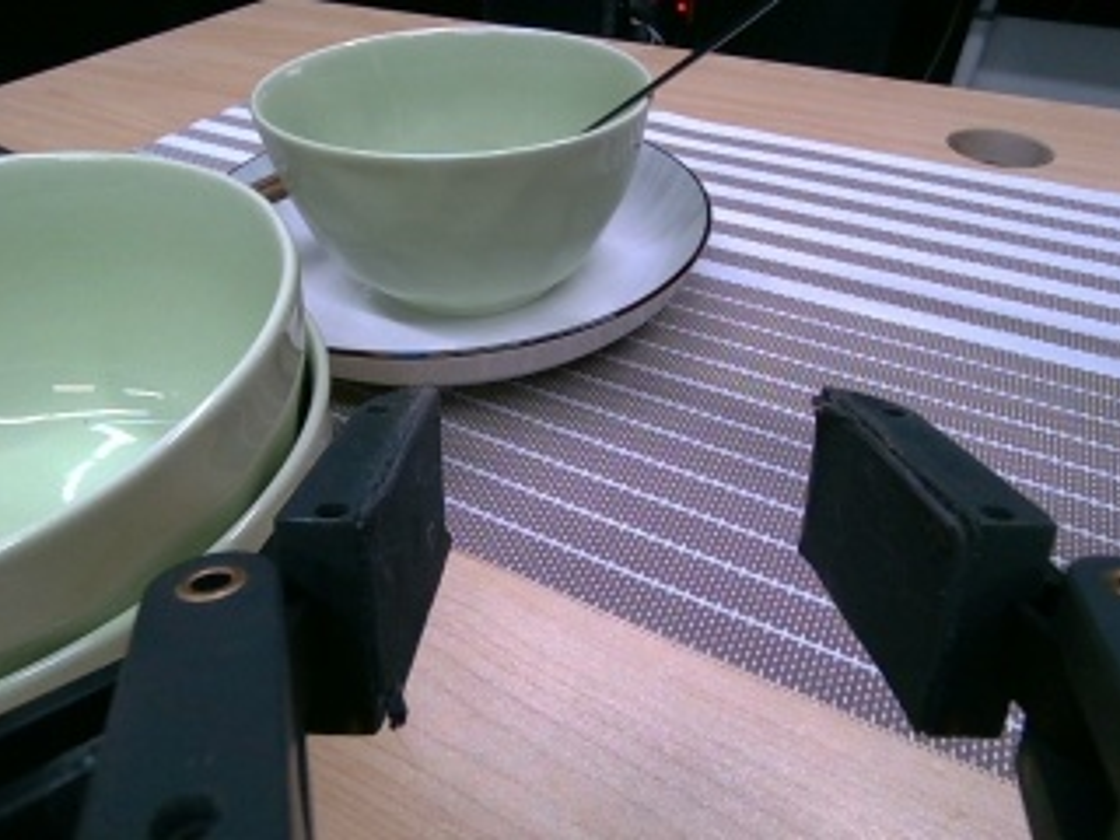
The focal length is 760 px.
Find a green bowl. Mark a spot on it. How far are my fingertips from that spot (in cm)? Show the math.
Where the fingertips would meet: at (624, 465), depth ≈ 11.2 cm
Green bowl: at (456, 183), depth ≈ 19.3 cm
Ahead = object depth − fingertip depth = 19.3 − 11.2 = 8.1 cm
Right of the fingertips ≈ -3.6 cm
Down from the fingertips ≈ -6.7 cm
Straight-line distance = √(ahead² + right² + down²) = √(8.1² + (-3.6)² + (-6.7)²) = 11.1 cm
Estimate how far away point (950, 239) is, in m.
0.306
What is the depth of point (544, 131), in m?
0.280
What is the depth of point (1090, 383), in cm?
23.7
